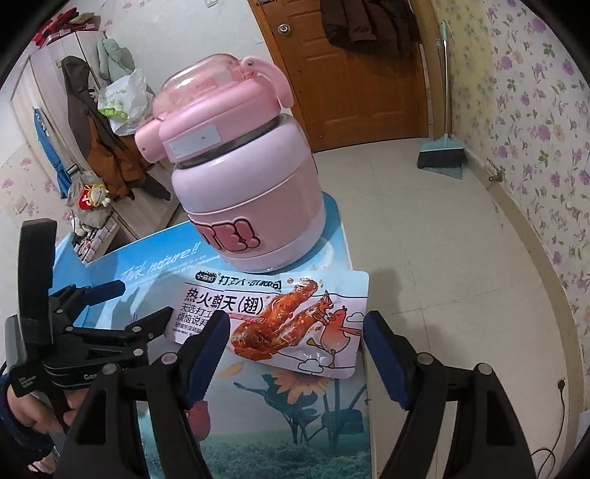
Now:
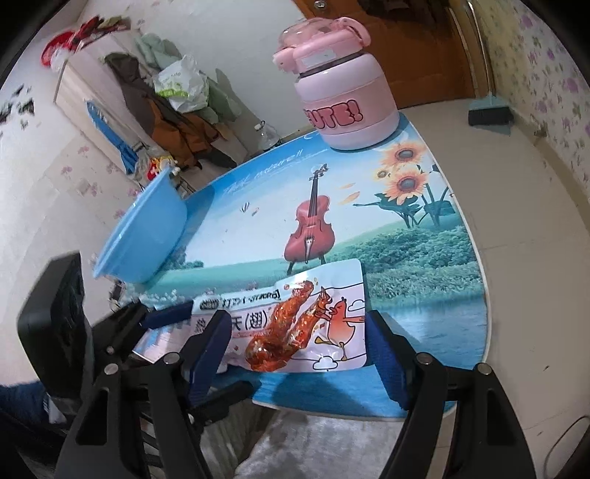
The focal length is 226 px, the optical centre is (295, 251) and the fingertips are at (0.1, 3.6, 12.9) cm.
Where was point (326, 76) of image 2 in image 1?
[204, 175]
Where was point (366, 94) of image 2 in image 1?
[268, 205]
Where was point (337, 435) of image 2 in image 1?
out of view
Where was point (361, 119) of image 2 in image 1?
[258, 245]
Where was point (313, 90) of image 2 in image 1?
[187, 196]
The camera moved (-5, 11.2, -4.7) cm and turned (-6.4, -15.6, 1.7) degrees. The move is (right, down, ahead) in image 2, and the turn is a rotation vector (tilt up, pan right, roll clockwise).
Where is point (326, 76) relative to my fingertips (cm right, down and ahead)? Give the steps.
Same point in image 1: (204, 175)
Lens distortion: too large to triangulate
Depth ≈ 16.3 cm
Right of the camera ≈ 2.9 cm
Down from the camera ≈ -16.5 cm
Offset = (right, down, depth) - fingertips = (2.9, -16.5, 16.3) - (0.1, 3.6, 12.9) = (2.8, -20.1, 3.4) cm
Between the fingers? no
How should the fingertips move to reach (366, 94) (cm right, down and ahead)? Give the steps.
Same point in image 1: (268, 205)
Lens distortion: too large to triangulate
Depth ≈ 17.0 cm
Right of the camera ≈ 6.8 cm
Down from the camera ≈ -15.1 cm
Offset = (right, down, depth) - fingertips = (6.8, -15.1, 17.0) - (0.1, 3.6, 12.9) = (6.7, -18.7, 4.1) cm
Between the fingers? no
